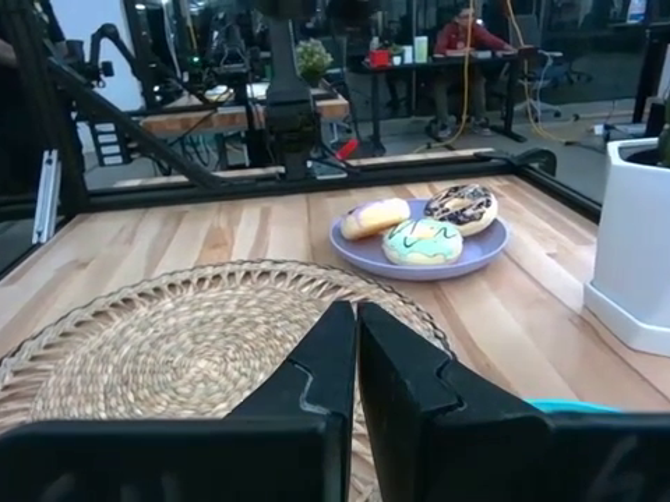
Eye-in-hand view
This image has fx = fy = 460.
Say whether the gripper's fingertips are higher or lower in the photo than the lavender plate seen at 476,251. Lower
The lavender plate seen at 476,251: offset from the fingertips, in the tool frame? Right by 156 mm, down by 115 mm, forward by 362 mm
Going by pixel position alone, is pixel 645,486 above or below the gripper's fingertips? Below
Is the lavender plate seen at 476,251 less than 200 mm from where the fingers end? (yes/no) No
